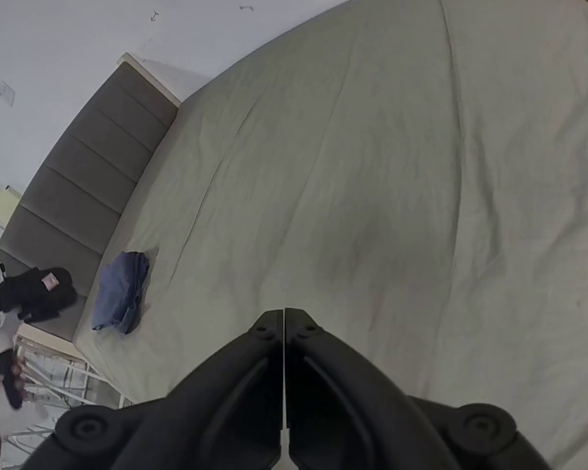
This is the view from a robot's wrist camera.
Q: Which is closer: pixel [420, 21], pixel [330, 330]?
A: Pixel [330, 330].
Q: Please identify which of the bed located at [399, 176] and pixel [180, 257] is nearest the camera. If it isn't there, say 'n/a'.
A: The bed located at [399, 176].
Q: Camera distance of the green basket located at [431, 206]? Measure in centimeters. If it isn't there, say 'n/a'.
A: n/a
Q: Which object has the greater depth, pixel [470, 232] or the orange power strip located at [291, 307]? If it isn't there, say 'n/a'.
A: n/a
